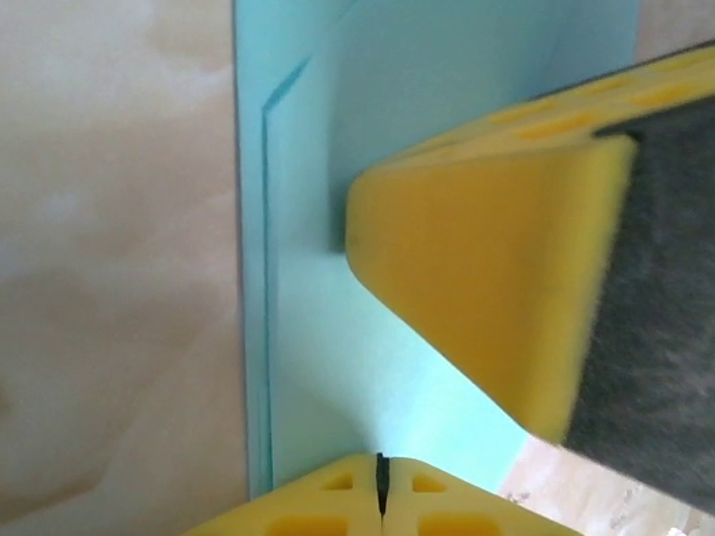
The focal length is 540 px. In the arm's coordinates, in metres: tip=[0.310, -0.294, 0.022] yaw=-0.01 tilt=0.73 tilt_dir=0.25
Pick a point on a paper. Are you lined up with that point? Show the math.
Paper: pixel (444, 42)
Spot straight below the gripper: (360, 468)
Gap right in the picture ≈ 0.016 m
Gap up in the picture ≈ 0.073 m
Picture right, in the arm's axes = (cos(yaw), sin(yaw)) = (cos(-0.01), sin(-0.01)) = (1.000, -0.010)
Picture up, in the arm's axes = (-sin(yaw), cos(yaw)) = (0.010, 1.000)
Move = gap right × picture right + gap up × picture up = 0.016 × (1.000, -0.010) + 0.073 × (0.010, 1.000) = (0.017, 0.073) m
New position = tip + move = (0.310, -0.294) + (0.017, 0.073) = (0.327, -0.221) m
Distance to move = √(0.017² + 0.073²) = 0.075 m
Lined up (within 0.02 m)? 0.075 ≥ 0.02, so no
